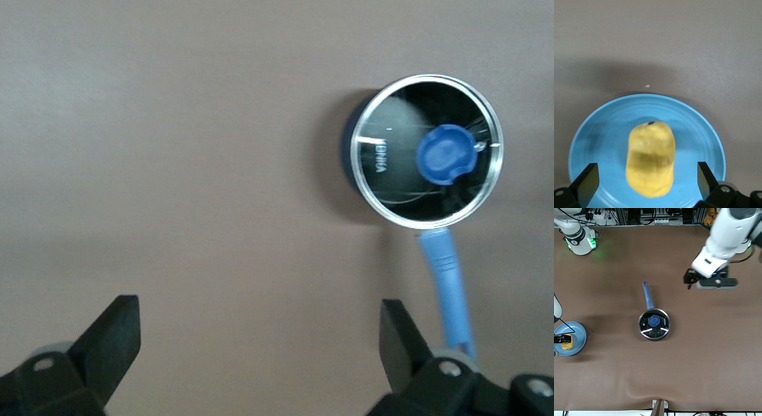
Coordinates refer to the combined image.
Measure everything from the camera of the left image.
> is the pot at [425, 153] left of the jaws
no
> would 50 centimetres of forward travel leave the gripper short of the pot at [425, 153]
no
